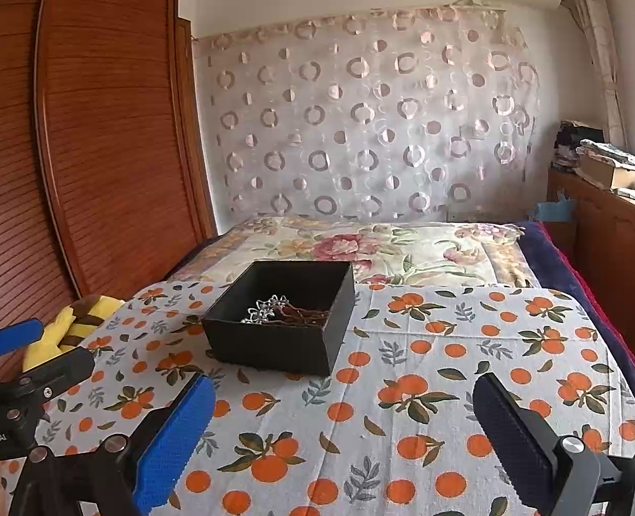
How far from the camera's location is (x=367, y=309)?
0.366 meters

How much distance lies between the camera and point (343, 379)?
0.270m

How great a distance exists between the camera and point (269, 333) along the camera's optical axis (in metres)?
0.268

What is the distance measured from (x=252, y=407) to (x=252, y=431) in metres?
0.027

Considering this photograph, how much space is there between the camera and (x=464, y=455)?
175 millimetres

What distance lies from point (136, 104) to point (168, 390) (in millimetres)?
1147

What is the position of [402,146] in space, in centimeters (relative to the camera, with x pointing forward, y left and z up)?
(194.6, -53.8, 73.6)

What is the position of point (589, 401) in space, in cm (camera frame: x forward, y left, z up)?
(17.8, -23.4, -11.8)

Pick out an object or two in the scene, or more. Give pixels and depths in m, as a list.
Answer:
- bed (372, 245): 1.227 m

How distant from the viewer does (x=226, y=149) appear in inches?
87.61

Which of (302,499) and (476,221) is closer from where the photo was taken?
(302,499)

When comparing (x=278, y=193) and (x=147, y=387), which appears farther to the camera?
(x=278, y=193)

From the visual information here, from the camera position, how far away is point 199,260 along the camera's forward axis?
1164 millimetres

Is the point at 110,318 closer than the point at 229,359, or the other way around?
the point at 229,359

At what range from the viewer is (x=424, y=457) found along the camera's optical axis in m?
0.183

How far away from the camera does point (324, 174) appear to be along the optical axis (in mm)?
2142

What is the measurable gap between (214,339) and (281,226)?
1225 mm

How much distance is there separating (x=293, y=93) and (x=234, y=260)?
1.380 metres
